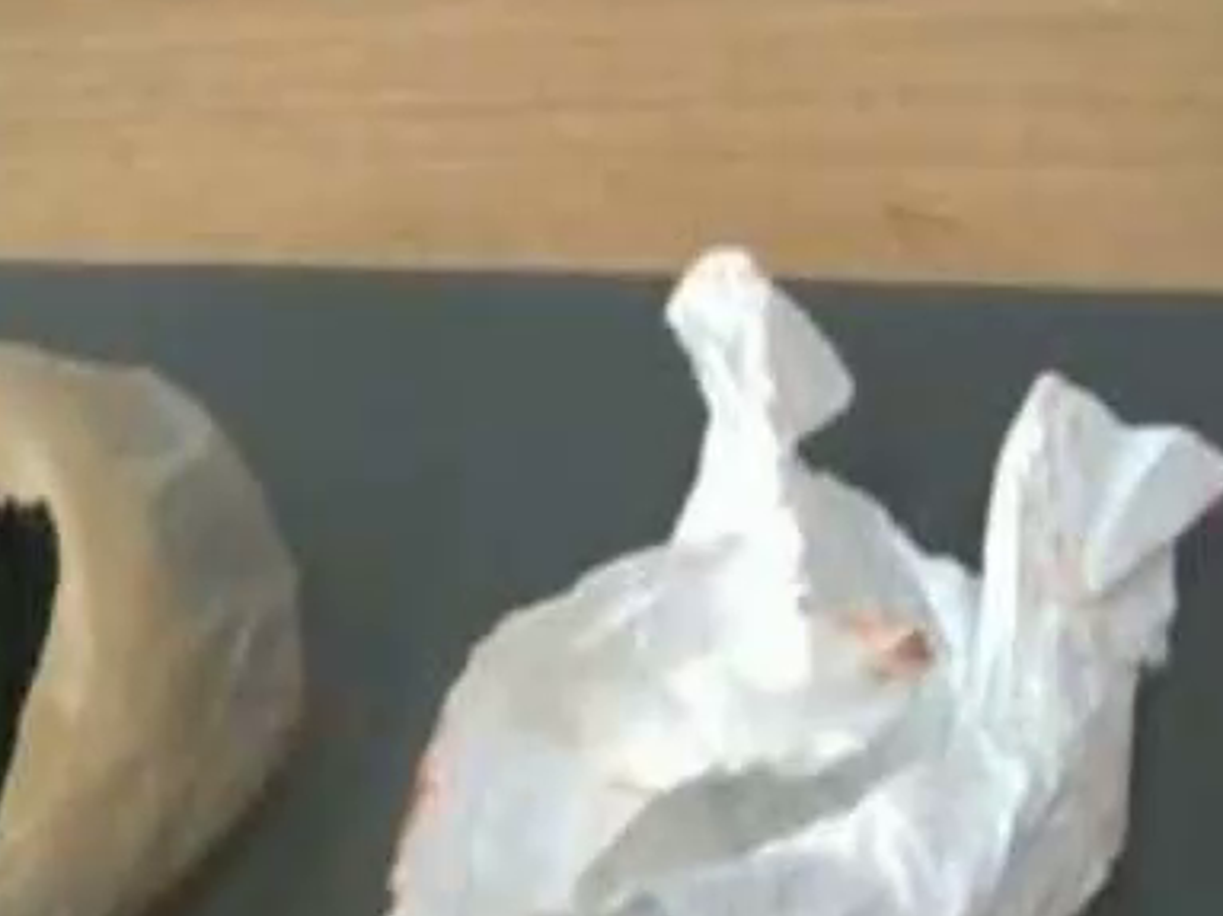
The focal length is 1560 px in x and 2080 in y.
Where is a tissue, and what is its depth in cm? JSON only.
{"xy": [796, 761], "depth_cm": 15.3}
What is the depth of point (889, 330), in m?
0.26
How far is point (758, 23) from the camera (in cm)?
33.6
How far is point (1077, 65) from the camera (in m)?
0.31
